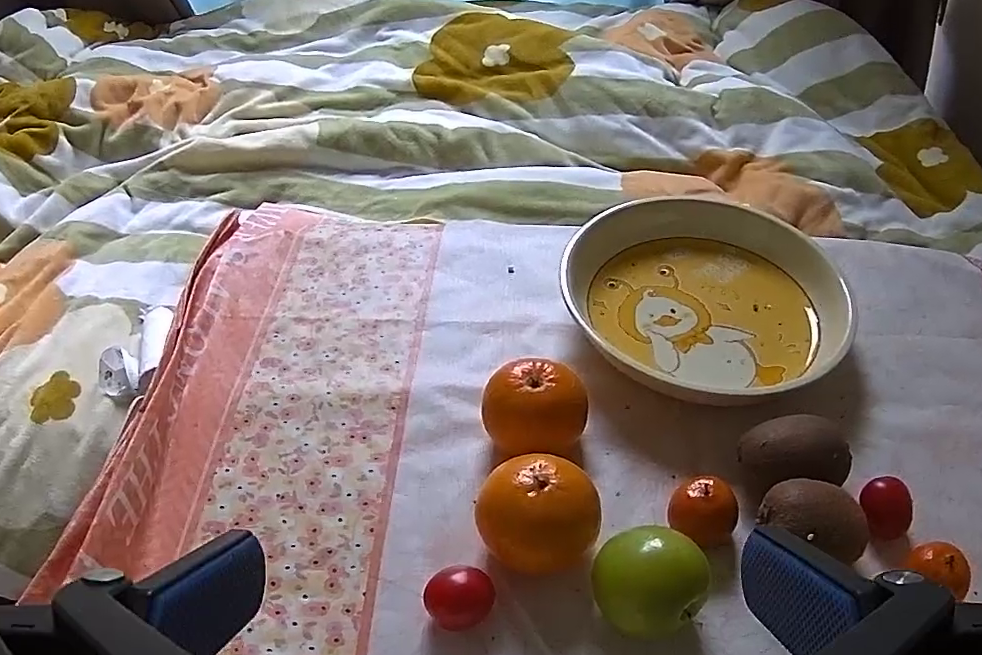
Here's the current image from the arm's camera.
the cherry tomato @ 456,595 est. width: 0.034 meters
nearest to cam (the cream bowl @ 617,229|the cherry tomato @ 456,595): the cherry tomato
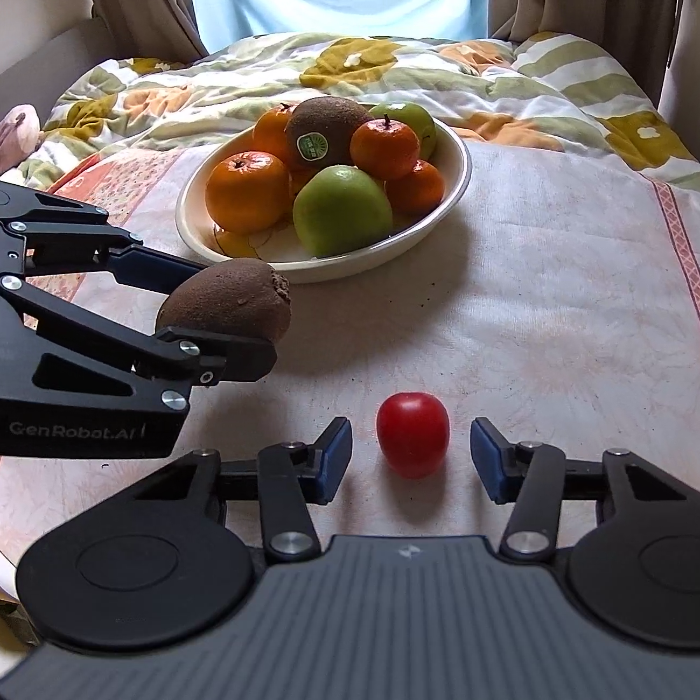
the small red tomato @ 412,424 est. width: 0.029 meters
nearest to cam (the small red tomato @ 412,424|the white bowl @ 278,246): the small red tomato
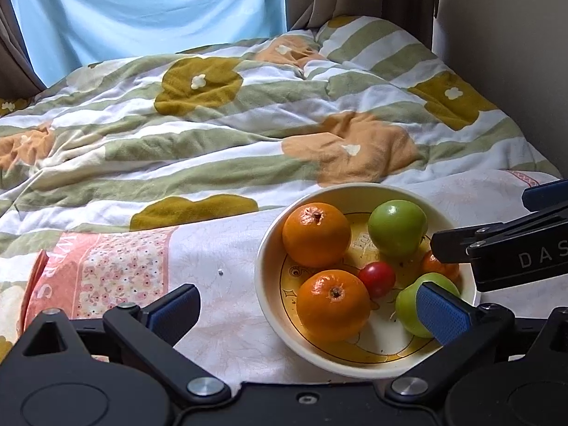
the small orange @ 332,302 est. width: 0.056 meters
